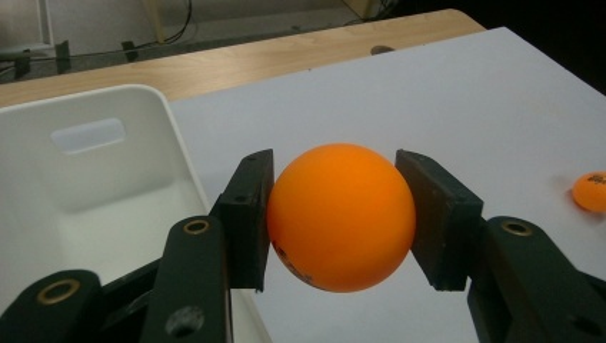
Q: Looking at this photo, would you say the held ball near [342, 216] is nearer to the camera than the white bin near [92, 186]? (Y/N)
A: Y
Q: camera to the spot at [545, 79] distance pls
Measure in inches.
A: around 17.8 inches
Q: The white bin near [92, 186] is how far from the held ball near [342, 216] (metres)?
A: around 0.225 metres
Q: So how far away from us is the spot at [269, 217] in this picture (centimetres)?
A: around 8.8 centimetres
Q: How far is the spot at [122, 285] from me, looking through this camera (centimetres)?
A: around 6.5 centimetres
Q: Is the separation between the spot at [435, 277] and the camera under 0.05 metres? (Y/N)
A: N
